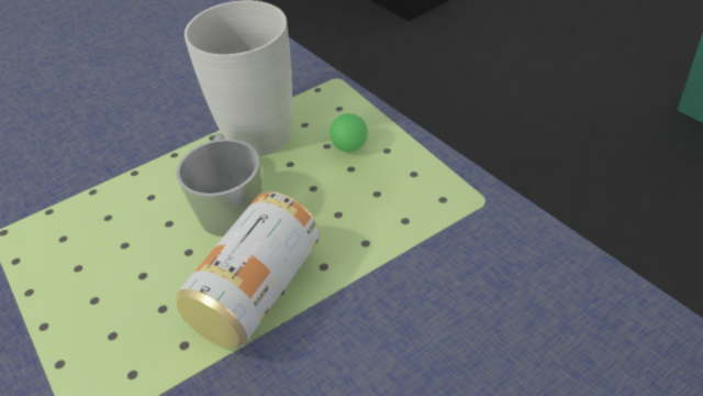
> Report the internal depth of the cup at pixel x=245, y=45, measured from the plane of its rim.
128 mm
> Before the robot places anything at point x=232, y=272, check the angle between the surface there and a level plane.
16°
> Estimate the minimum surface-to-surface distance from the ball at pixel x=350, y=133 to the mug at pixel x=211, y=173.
90 mm
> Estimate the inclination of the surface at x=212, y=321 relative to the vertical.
0°
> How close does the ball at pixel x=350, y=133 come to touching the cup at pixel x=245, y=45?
43 mm
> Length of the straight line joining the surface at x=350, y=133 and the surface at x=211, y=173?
141 mm
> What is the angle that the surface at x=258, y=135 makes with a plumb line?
9°
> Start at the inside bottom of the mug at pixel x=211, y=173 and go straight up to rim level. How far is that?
58 mm
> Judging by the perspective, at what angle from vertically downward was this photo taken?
45°
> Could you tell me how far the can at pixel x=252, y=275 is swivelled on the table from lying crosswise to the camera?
62°
